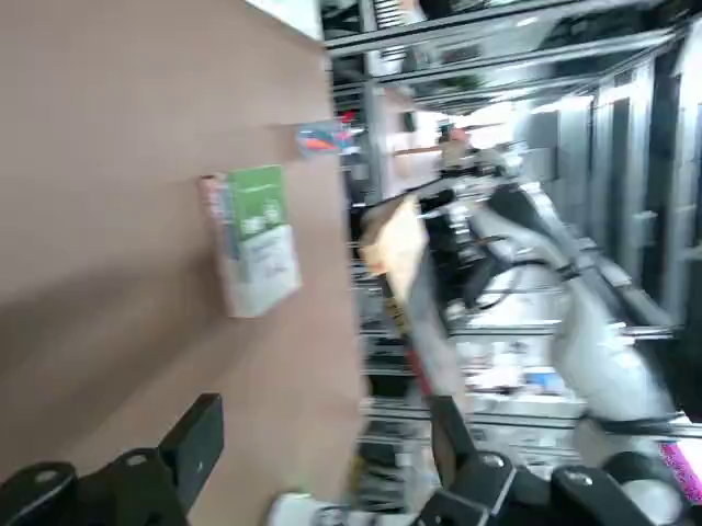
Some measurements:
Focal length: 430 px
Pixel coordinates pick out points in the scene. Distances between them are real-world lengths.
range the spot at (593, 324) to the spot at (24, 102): 26.6 in
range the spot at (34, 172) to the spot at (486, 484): 18.6 in
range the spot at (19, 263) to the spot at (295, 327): 23.7 in
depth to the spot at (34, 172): 15.7 in
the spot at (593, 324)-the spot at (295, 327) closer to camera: the spot at (593, 324)
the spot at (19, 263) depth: 15.1 in
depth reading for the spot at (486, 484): 3.6 in
